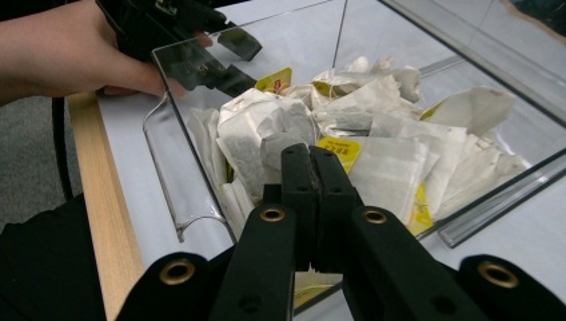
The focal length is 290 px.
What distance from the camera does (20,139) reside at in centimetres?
100.3

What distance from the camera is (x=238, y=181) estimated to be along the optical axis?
0.126m

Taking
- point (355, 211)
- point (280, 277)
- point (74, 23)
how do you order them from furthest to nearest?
point (74, 23) > point (355, 211) > point (280, 277)

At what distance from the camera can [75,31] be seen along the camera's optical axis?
21.5 cm

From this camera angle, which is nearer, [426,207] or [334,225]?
[334,225]

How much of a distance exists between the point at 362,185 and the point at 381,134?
3.4 cm

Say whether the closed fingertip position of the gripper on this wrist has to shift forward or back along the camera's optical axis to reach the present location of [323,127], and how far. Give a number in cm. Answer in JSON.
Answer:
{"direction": "forward", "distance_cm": 6.0}

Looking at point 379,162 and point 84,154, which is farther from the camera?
point 84,154

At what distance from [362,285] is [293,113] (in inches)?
4.85

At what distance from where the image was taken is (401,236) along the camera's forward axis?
0.065 metres

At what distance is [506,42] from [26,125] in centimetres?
137.6

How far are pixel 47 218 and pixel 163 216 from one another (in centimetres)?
15.9

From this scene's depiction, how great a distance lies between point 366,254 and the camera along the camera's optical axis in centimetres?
6.4

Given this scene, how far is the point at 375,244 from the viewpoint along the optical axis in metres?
0.063

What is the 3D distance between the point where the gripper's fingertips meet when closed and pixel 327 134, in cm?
6.4

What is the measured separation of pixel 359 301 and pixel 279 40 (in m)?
0.162

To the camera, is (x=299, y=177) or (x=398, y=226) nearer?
(x=398, y=226)

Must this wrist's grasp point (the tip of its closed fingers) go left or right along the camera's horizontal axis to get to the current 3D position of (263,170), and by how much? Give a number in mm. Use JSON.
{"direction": "left", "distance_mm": 19}

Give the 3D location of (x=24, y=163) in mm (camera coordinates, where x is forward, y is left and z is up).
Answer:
(945, 846, -12)

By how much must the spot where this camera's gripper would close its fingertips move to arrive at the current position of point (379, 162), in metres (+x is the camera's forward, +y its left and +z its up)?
(0.029, -0.039, 0.005)

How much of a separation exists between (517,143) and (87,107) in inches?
15.73

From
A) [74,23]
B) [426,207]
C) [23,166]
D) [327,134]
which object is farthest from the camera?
[23,166]

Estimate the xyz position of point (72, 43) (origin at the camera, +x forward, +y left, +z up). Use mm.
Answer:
(214, 156, 87)

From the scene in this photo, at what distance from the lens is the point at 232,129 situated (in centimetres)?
16.7

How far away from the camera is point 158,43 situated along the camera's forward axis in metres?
0.209

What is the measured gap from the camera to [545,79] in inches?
10.68

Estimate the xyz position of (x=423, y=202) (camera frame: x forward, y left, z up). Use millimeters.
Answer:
(139, -68, -20)
